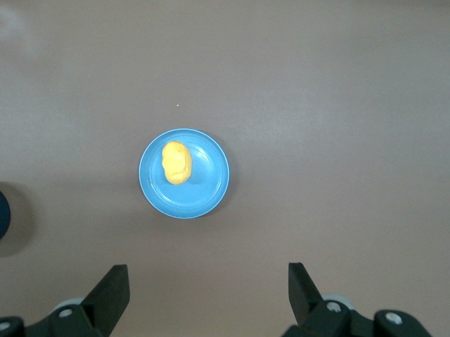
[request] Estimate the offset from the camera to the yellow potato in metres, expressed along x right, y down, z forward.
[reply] (-0.101, -0.017, 0.559)
